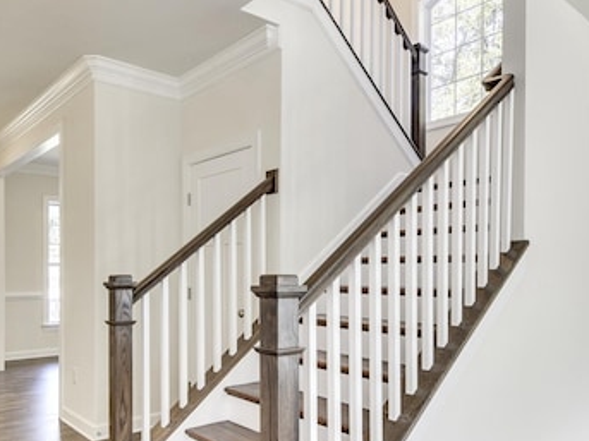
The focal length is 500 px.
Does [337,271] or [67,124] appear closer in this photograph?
[337,271]

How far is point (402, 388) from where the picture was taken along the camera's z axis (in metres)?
2.00

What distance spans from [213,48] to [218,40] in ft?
0.40

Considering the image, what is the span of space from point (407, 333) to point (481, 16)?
3972mm

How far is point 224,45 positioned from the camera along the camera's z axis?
3.34 meters

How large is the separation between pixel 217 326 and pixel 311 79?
1.66 metres

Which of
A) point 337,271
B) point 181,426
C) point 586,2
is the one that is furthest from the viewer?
point 586,2

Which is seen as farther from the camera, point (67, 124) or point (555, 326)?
point (67, 124)

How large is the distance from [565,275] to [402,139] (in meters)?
1.55

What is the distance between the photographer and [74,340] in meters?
3.58

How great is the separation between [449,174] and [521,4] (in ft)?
3.48

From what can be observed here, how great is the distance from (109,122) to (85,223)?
739 mm

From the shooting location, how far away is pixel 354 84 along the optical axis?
3544mm

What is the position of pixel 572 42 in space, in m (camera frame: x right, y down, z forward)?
(1.49, -0.95, 3.04)

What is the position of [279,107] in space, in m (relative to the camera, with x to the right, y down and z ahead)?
(-0.11, -0.66, 3.08)

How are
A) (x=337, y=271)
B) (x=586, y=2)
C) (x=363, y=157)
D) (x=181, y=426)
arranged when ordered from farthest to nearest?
(x=363, y=157) > (x=586, y=2) > (x=181, y=426) > (x=337, y=271)

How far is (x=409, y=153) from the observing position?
397 centimetres

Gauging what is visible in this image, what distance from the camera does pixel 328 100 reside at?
336cm

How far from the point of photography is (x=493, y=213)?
251cm

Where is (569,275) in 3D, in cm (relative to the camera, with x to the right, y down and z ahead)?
(146, 31, 287)

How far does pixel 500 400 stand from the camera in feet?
7.50

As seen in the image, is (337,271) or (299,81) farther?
(299,81)

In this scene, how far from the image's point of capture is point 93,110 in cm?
346
